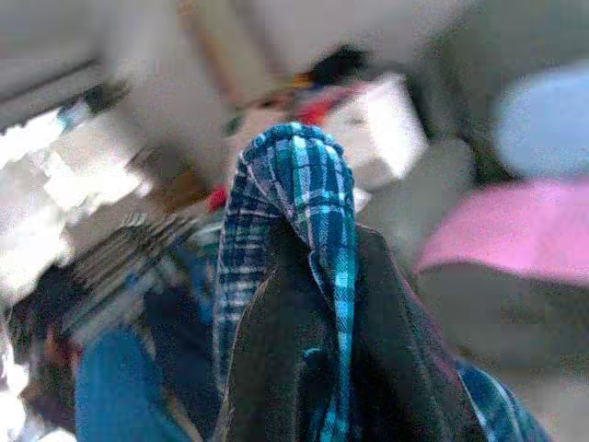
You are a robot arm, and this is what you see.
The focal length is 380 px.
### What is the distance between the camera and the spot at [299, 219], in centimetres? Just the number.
7.3

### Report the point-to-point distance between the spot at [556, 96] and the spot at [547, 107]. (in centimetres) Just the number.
3.0

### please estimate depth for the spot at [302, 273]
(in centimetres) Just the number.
7.1

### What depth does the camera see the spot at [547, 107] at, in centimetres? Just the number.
90.2

